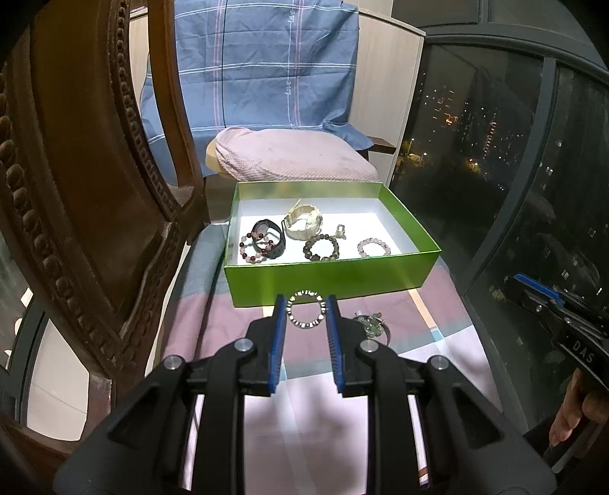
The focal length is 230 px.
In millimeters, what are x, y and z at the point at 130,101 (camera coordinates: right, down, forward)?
(-159, -129, 138)

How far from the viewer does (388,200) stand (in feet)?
1.33

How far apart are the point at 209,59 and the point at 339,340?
3.525ft

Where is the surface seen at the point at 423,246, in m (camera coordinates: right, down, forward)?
(0.173, 0.007, 0.311)

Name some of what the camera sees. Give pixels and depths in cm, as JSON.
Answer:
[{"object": "green box", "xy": [327, 276], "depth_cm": 26.0}, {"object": "striped cloth", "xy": [236, 323], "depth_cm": 25.4}]

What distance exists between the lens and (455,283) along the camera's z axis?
83.4 centimetres

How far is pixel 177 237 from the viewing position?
24.5cm

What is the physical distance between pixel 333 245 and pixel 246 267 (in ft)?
0.60

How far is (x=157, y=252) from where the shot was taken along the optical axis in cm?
19.9

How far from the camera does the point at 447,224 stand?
0.90 meters

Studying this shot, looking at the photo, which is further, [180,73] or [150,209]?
[180,73]

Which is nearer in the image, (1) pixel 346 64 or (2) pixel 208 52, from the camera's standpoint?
(2) pixel 208 52

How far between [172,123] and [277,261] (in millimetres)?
248

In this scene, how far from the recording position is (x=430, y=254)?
27.3 cm

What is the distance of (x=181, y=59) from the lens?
0.65 m

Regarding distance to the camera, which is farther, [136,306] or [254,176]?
[254,176]

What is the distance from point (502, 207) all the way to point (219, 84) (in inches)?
45.99

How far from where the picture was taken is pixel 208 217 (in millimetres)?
367
